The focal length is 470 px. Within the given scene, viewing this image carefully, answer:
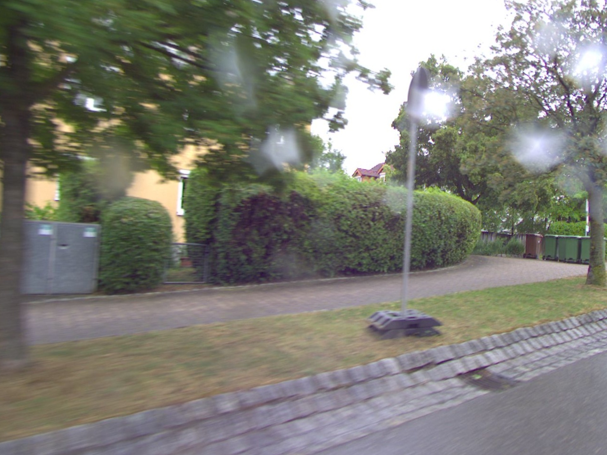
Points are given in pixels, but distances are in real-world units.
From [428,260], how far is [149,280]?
7.89 metres

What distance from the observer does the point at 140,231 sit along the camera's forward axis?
8.67 meters

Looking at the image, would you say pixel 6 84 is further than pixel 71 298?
No

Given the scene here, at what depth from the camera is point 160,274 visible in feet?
30.1

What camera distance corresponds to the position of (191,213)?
10226 millimetres

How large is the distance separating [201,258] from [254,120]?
6534 mm

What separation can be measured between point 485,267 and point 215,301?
29.7 feet

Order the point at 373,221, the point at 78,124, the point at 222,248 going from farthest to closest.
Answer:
the point at 373,221 > the point at 222,248 > the point at 78,124

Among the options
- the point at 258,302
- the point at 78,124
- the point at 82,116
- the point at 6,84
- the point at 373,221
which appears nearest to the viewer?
the point at 6,84

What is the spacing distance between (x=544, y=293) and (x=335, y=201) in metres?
4.83

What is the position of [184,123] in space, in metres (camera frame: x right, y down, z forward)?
(-0.91, -0.78, 3.75)

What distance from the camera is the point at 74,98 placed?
15.4ft

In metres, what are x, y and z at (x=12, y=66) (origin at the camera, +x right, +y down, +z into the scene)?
(-2.22, -1.19, 3.82)

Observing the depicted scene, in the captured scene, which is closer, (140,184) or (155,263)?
(155,263)

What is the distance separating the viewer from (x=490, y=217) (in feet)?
103

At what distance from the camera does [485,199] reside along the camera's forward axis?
1913cm

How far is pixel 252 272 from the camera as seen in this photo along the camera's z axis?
10.0m

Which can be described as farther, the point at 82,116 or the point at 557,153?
the point at 557,153

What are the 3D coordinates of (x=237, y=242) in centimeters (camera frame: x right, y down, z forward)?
(-132, 30, 966)

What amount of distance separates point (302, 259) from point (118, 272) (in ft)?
12.3

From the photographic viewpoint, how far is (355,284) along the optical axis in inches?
406

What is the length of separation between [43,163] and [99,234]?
3728 millimetres

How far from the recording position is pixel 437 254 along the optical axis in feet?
43.9
